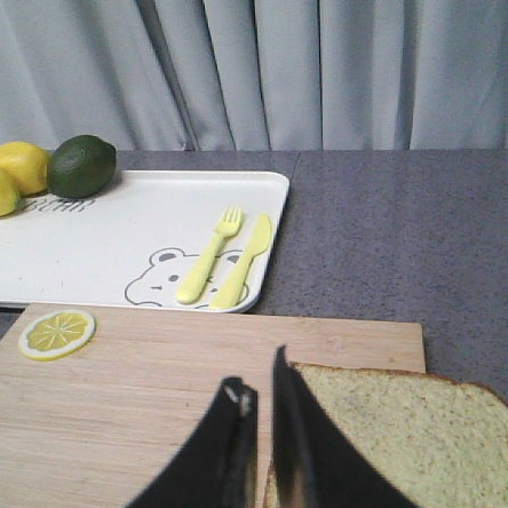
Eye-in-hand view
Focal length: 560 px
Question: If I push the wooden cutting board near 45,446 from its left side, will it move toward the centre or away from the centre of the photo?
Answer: toward the centre

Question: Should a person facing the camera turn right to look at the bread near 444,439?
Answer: no

